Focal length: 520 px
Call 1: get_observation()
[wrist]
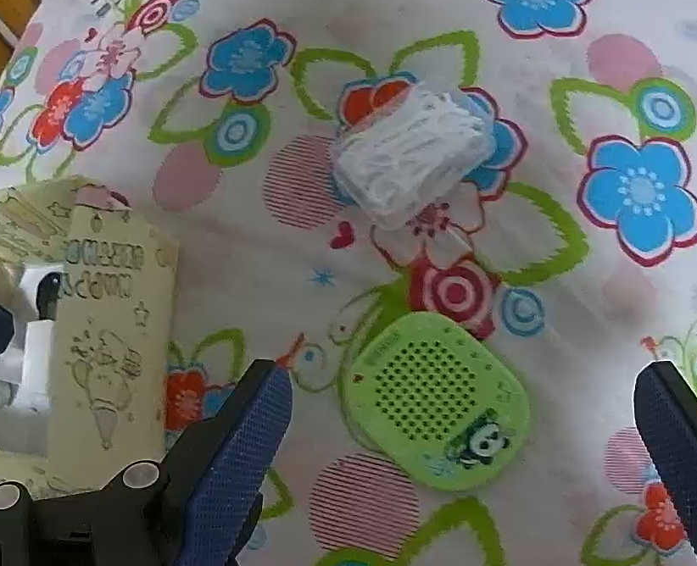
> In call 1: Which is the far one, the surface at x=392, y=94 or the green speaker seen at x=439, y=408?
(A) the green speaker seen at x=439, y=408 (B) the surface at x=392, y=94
(B)
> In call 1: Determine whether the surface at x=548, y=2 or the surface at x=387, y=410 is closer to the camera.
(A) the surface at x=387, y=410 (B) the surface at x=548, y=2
(A)
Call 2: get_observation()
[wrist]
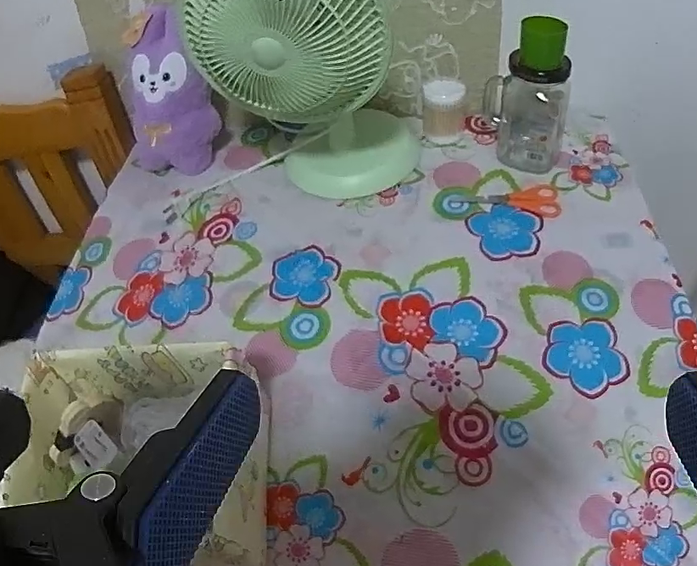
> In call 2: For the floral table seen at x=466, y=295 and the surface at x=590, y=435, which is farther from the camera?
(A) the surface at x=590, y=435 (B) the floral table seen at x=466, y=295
(B)
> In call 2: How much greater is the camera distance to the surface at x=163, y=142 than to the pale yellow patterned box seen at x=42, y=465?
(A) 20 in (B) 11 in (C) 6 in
(B)
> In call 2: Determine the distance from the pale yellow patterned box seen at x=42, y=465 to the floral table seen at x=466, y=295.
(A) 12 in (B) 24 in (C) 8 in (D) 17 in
(D)
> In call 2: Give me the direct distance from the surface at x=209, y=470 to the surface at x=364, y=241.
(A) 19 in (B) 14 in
(A)
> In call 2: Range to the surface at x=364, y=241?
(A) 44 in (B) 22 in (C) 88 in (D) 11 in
(B)
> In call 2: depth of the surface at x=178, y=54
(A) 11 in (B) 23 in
(B)
